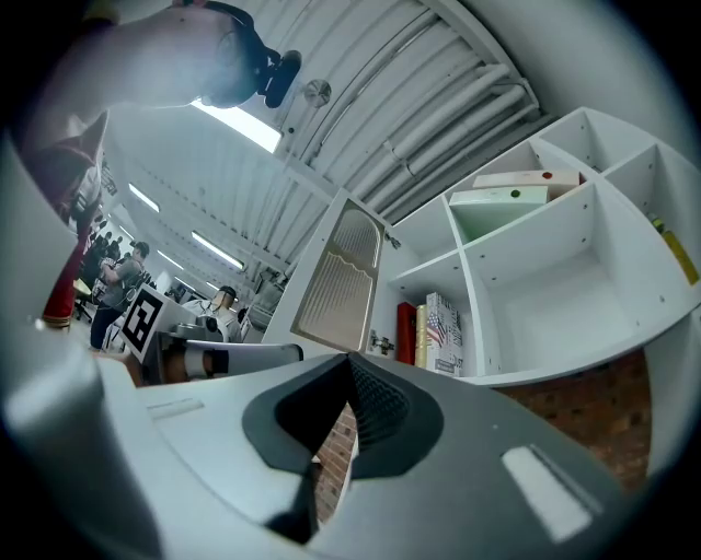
What's the camera's distance to the surface at (298, 146) in centimetres? Return JSON.
Answer:
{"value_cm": 136.5}
Of the surface at (294, 258) and the surface at (331, 304), which one is farther from the camera? Return JSON.
Answer:
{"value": "surface at (294, 258)"}
From the camera, how far is the door at (341, 279) in centimetres? Return JSON.
Answer:
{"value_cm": 47.4}
For the surface at (240, 248) and the surface at (484, 167), which is farther from the camera? Return JSON.
Answer:
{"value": "surface at (240, 248)"}
Tell me how far into the scene the surface at (478, 184) sits, measured from the camera. [centimetres] Return JSON.
Answer:
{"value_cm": 42.1}
